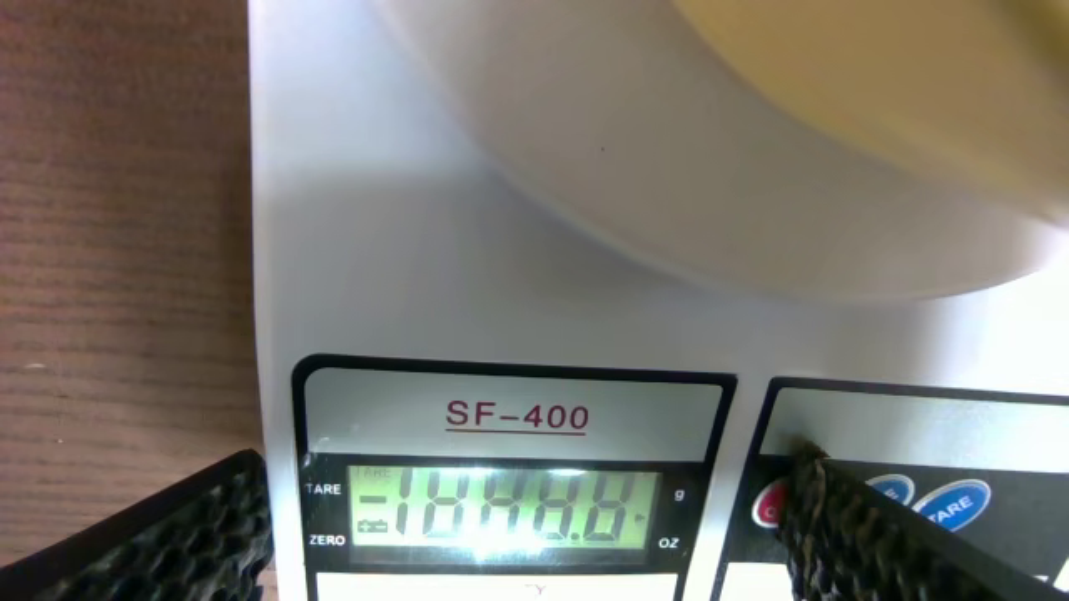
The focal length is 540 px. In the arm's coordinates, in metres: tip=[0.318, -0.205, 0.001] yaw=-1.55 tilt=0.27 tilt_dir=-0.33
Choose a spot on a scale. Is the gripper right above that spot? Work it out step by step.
Scale: pixel (537, 403)
Spot straight below the gripper: (533, 493)
Offset right in the picture ≈ -0.001 m
Offset up in the picture ≈ 0.019 m
Picture right, in the arm's axes = (cos(yaw), sin(yaw)) = (cos(-1.55), sin(-1.55)) = (0.021, -1.000)
Picture up, in the arm's axes = (-sin(yaw), cos(yaw)) = (1.000, 0.021)
Move = offset right * picture right + offset up * picture up = -0.001 * (0.021, -1.000) + 0.019 * (1.000, 0.021) = (0.019, 0.001) m
New position = tip + move = (0.318, -0.205) + (0.019, 0.001) = (0.337, -0.204) m
Distance to move = sqrt(0.019^2 + 0.001^2) = 0.019 m
Lined up (within 0.02 m)? 0.019 < 0.02, so yes
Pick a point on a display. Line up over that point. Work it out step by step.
Display: pixel (495, 510)
Spot straight below the gripper: (533, 493)
Offset right in the picture ≈ -0.007 m
Offset up in the picture ≈ -0.001 m
Picture right, in the arm's axes = (cos(yaw), sin(yaw)) = (cos(-1.55), sin(-1.55)) = (0.021, -1.000)
Picture up, in the arm's axes = (-sin(yaw), cos(yaw)) = (1.000, 0.021)
Move = offset right * picture right + offset up * picture up = -0.007 * (0.021, -1.000) + (-0.001) * (1.000, 0.021) = (-0.001, 0.007) m
New position = tip + move = (0.318, -0.205) + (-0.001, 0.007) = (0.317, -0.198) m
Distance to move = sqrt((-0.001)^2 + 0.007^2) = 0.007 m
Lined up to begin with (within 0.02 m)? 0.007 < 0.02, so yes
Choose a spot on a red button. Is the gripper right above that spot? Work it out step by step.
Red button: pixel (770, 501)
Spot straight below the gripper: (533, 493)
Offset right in the picture ≈ 0.041 m
Offset up in the picture ≈ -0.002 m
Picture right, in the arm's axes = (cos(yaw), sin(yaw)) = (cos(-1.55), sin(-1.55)) = (0.021, -1.000)
Picture up, in the arm's axes = (-sin(yaw), cos(yaw)) = (1.000, 0.021)
Move = offset right * picture right + offset up * picture up = 0.041 * (0.021, -1.000) + (-0.002) * (1.000, 0.021) = (-0.001, -0.041) m
New position = tip + move = (0.318, -0.205) + (-0.001, -0.041) = (0.317, -0.246) m
Distance to move = sqrt((-0.001)^2 + (-0.041)^2) = 0.041 m
Lined up (within 0.02 m)? 0.041 >= 0.02, so no
